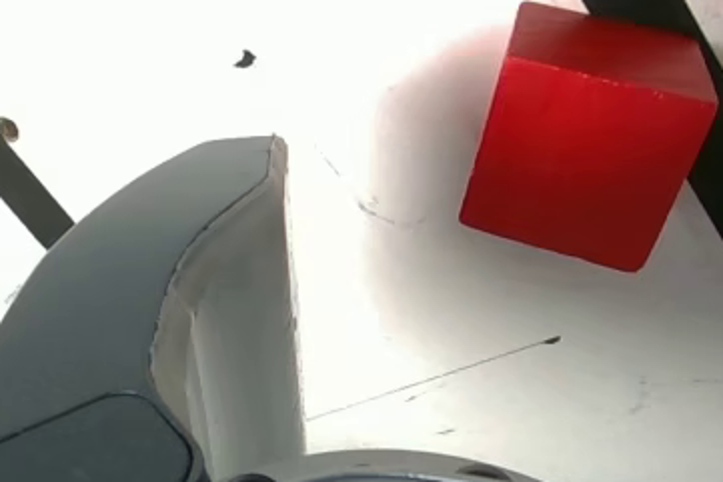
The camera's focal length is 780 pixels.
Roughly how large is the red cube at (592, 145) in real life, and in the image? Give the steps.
Real size ≈ 5.4 cm
Edge pixels: (562, 253), (627, 24)
Apparent size = √((627 − 562)² + (253 − 24)²) = 238 px
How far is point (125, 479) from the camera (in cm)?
6.7
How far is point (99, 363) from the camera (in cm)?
7.9
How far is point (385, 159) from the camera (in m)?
0.215
